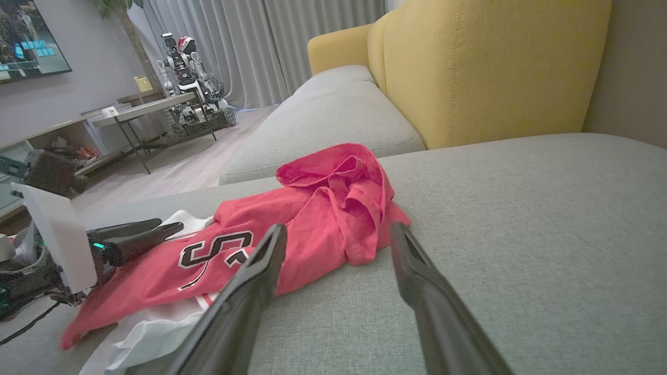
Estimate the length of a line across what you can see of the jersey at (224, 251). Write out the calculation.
Actual size ≈ 30.6 cm
Edge pixels: (82, 306), (391, 188)
Size in the image = √((391 - 82)² + (306 - 188)²) = 331 px
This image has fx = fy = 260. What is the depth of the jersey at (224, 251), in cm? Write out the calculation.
Distance = focal length · actual size / size in the image = 260 · 30.6 / 331 = 24.0 cm
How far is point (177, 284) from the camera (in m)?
0.206
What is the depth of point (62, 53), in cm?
204.7
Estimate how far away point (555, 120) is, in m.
0.508
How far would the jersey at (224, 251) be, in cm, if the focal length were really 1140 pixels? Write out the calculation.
Distance = focal length · actual size / size in the image = 1140 · 30.6 / 331 = 105.4 cm
